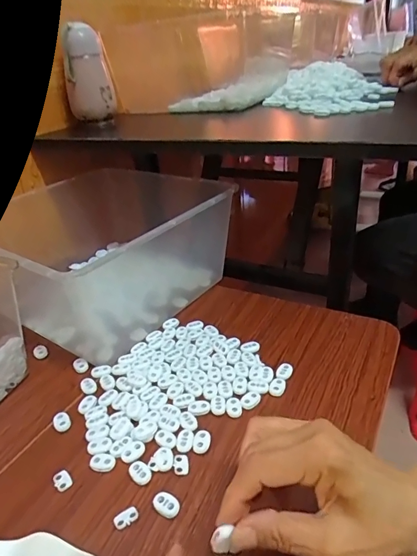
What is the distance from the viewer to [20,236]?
657 mm

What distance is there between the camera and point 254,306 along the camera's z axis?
22.16 inches

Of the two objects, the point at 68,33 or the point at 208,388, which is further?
the point at 68,33

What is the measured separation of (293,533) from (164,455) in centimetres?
15.5

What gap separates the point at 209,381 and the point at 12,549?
217mm

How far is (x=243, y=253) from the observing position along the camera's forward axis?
155.2 centimetres

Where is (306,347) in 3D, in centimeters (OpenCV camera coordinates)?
(11.3, 8.1, 46.4)

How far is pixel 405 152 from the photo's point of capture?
398 mm

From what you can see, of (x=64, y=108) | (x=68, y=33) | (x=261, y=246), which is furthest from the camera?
(x=261, y=246)

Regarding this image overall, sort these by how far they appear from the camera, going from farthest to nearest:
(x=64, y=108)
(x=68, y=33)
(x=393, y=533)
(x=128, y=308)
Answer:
(x=64, y=108), (x=68, y=33), (x=128, y=308), (x=393, y=533)

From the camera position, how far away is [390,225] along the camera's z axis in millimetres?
759

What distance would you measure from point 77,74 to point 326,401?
24.12 inches

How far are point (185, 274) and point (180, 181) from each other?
0.144 m

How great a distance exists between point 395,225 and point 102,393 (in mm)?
608

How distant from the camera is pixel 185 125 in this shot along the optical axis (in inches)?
28.63

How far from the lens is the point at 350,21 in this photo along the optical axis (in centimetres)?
210.0

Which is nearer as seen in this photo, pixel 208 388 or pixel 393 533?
pixel 393 533

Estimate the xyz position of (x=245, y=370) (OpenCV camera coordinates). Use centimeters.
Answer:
(4.0, 10.1, 43.8)

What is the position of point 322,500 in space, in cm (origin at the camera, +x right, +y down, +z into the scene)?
(6.7, 13.1, 23.6)

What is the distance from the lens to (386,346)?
0.457m

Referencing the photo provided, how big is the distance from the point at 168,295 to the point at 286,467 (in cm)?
36.6

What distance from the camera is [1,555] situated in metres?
0.280

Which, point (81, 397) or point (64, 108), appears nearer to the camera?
point (81, 397)
